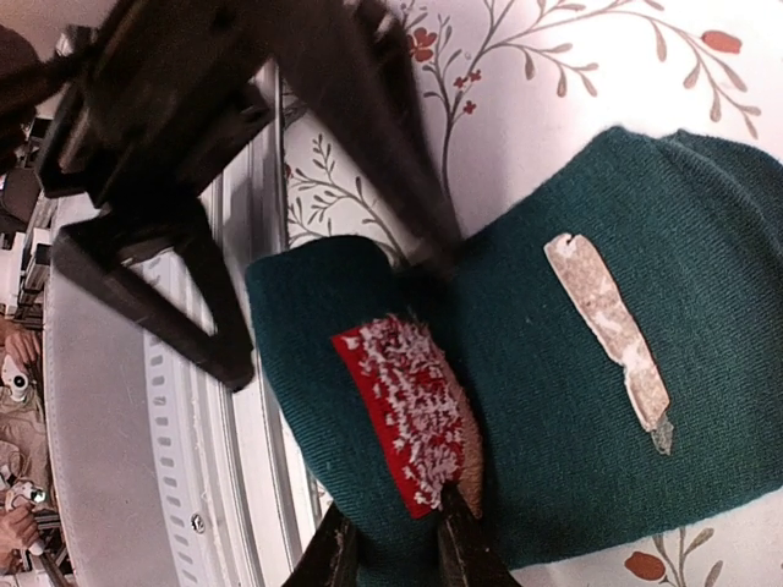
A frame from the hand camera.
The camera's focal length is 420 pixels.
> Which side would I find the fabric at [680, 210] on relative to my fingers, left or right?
The fabric at [680, 210] lies to the gripper's right.
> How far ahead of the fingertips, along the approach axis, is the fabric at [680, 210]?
The axial distance from the jaws to the fabric at [680, 210] is 1.2 centimeters.
